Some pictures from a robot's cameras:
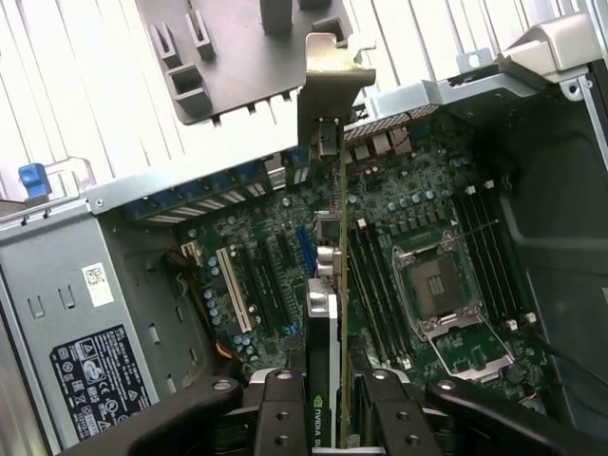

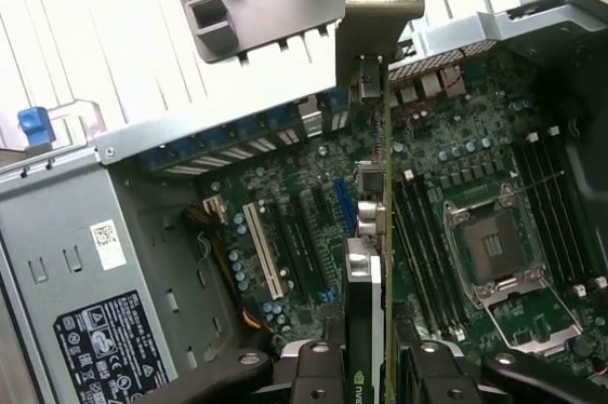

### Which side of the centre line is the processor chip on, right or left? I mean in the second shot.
right

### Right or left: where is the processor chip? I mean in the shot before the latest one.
right

